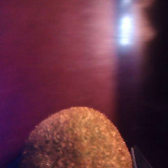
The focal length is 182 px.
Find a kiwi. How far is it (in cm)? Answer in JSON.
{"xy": [76, 143], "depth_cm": 7.6}
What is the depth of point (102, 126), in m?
0.085
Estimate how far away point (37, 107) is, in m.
0.124
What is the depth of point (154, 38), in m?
0.164
